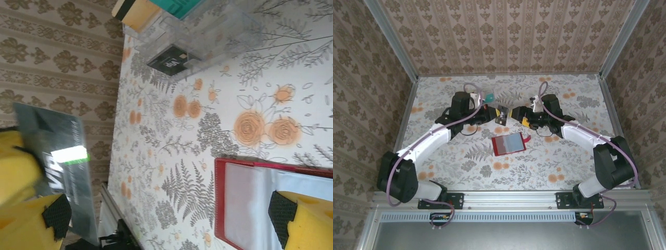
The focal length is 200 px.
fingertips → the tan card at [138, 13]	30.5 cm.
